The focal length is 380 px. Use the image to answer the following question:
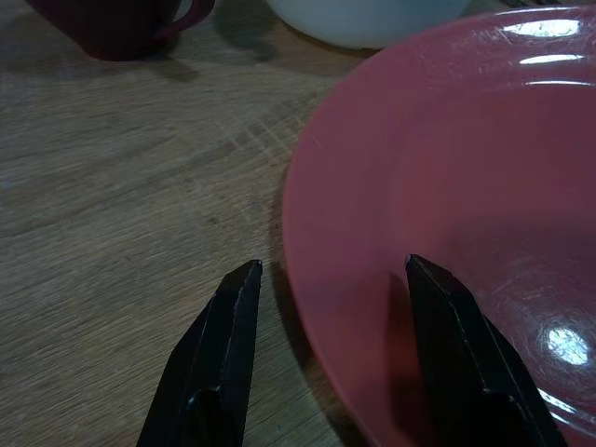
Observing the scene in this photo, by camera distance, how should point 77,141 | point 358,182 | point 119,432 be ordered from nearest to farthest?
point 119,432, point 358,182, point 77,141

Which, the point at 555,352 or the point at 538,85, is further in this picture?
the point at 538,85

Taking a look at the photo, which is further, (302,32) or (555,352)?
(302,32)

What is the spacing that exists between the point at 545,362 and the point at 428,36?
0.412 ft

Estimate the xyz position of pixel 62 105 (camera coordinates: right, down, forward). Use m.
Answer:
(-0.107, -0.052, 0.169)

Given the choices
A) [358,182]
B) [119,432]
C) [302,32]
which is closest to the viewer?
[119,432]

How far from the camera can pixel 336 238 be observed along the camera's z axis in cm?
11.1

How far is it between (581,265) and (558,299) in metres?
0.01

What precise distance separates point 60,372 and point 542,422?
11.2cm

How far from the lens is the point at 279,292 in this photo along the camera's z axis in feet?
0.39

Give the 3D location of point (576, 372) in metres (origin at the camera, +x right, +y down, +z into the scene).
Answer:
(0.069, 0.038, 0.094)

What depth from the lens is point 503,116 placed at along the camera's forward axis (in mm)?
153

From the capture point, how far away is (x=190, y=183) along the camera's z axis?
0.14 meters

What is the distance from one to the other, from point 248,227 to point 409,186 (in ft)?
0.19

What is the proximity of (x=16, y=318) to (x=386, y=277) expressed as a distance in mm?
109

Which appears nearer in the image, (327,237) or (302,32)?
(327,237)

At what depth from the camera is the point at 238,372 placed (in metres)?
0.08

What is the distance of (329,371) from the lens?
89 millimetres

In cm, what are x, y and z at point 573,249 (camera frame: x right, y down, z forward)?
(8.3, 0.8, 11.5)

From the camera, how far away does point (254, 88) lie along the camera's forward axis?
7.12 inches

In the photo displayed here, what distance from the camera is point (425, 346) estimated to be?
0.286 feet

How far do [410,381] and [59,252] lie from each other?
115 mm

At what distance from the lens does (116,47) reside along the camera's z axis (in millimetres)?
180
